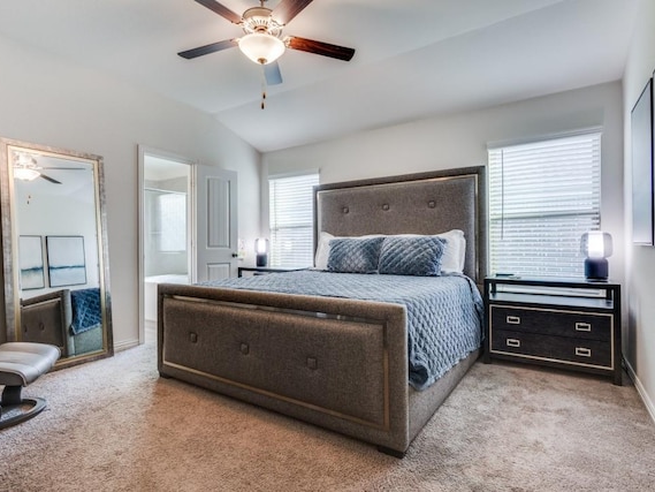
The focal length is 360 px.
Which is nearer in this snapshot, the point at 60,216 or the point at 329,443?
the point at 329,443

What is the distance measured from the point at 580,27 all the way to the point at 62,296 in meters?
4.74

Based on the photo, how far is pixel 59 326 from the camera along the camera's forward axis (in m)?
3.10

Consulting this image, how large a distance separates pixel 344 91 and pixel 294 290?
2516mm

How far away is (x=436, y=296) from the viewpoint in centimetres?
232

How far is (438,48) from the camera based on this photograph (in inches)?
121

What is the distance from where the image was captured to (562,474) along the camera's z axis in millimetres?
1616

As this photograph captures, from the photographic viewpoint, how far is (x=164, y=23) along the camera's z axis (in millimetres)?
2669

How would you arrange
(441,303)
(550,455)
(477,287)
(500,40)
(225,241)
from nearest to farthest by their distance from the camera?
(550,455), (441,303), (500,40), (477,287), (225,241)

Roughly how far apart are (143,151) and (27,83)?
1053mm

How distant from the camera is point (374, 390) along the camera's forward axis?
1.78 metres

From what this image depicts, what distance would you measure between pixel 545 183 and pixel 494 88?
1030 mm

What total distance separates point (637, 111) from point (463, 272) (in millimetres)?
1831

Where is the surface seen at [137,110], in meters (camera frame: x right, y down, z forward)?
(-1.98, -1.42, 3.69)

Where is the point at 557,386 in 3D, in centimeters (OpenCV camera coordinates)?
(167, 102, 260)

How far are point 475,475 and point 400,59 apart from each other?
3219 millimetres

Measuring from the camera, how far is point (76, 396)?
2.47 m

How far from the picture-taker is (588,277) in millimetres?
2978

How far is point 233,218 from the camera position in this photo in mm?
4802

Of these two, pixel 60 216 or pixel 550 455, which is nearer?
pixel 550 455

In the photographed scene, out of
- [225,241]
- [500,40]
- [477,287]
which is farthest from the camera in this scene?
[225,241]

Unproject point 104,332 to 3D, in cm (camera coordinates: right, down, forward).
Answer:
(-214, 83, 339)

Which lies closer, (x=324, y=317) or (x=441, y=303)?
(x=324, y=317)
